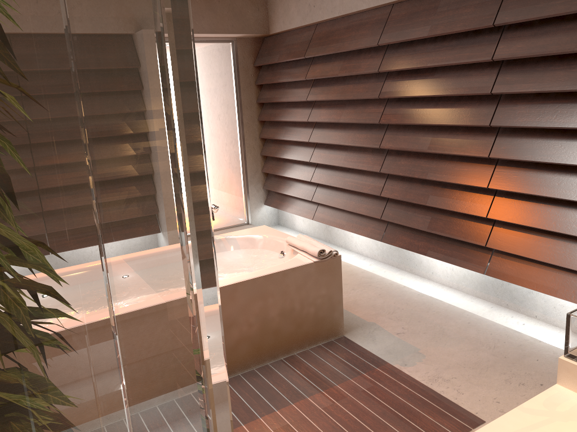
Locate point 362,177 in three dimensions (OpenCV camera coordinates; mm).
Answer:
(620, -323, 4184)

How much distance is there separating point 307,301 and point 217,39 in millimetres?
3327

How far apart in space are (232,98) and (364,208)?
2036 millimetres

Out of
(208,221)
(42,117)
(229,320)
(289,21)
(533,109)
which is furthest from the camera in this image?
(289,21)

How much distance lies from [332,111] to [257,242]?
1.61 meters

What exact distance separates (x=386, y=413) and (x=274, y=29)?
3.93m

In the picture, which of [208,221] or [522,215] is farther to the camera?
[522,215]

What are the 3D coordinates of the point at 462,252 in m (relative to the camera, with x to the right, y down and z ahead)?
(1.18, 0.25, 3.39)

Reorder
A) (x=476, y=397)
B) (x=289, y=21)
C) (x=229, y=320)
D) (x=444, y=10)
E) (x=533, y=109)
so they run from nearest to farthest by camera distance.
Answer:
(x=476, y=397) → (x=229, y=320) → (x=533, y=109) → (x=444, y=10) → (x=289, y=21)

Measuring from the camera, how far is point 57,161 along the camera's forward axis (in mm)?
285

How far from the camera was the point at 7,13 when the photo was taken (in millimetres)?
260

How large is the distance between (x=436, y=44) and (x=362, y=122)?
2.87 feet

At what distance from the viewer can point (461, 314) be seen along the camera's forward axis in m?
3.12

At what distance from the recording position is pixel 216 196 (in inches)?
212

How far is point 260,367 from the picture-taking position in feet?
8.69

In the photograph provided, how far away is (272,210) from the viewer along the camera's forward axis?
5.75 metres

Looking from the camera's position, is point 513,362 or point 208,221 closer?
point 208,221

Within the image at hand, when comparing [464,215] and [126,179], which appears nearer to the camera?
[126,179]

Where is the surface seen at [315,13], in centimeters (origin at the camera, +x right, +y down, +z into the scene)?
(24, -177, 436)

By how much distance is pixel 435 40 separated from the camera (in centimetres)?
333

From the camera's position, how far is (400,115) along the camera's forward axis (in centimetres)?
364

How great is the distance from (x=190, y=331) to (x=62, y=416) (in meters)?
0.09

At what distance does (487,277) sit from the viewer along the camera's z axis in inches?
135
